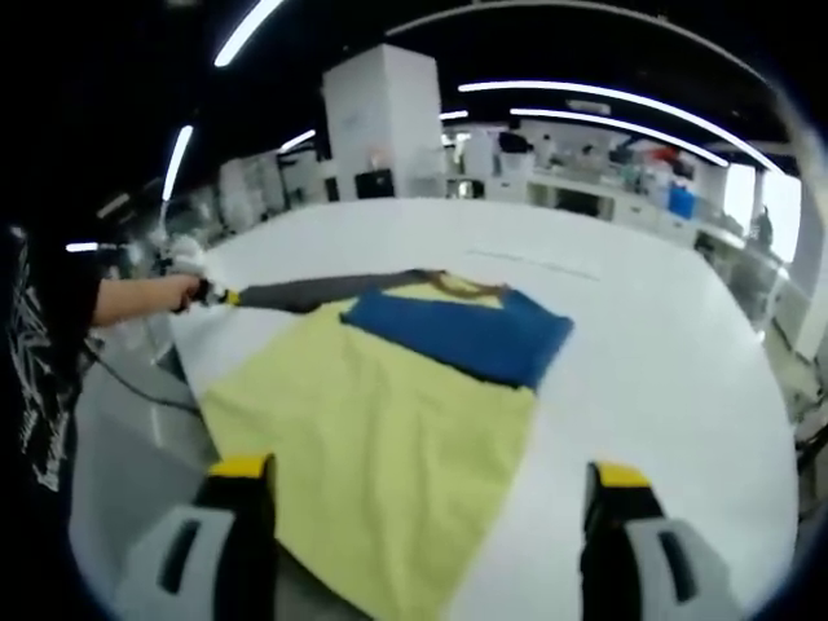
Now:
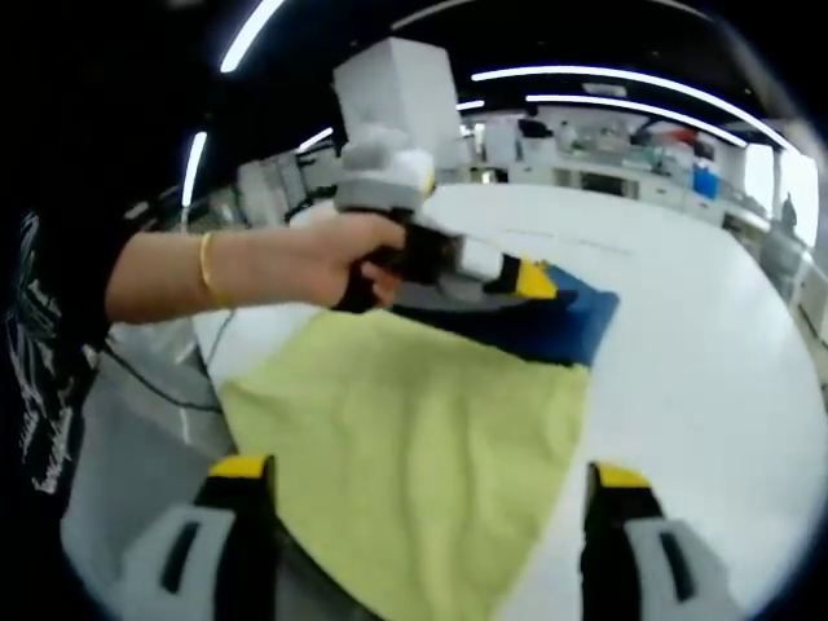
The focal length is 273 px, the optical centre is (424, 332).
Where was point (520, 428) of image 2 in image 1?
[470, 442]
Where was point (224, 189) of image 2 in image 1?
[204, 187]
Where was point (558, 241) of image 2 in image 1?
[522, 263]
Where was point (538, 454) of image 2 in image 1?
[485, 465]
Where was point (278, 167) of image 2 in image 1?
[259, 167]
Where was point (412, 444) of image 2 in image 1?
[373, 453]
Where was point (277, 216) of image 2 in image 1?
[253, 217]
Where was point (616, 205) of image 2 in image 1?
[586, 226]
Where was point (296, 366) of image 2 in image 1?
[270, 377]
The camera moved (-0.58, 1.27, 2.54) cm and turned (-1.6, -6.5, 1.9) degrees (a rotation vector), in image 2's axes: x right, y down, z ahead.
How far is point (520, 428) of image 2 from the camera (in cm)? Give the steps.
In image 1: (470, 442)
Lens distortion: too large to triangulate
Depth ≈ 18.2 cm
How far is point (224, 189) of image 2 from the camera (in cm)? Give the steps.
In image 1: (204, 187)
Lens distortion: too large to triangulate
Depth ≈ 360.1 cm
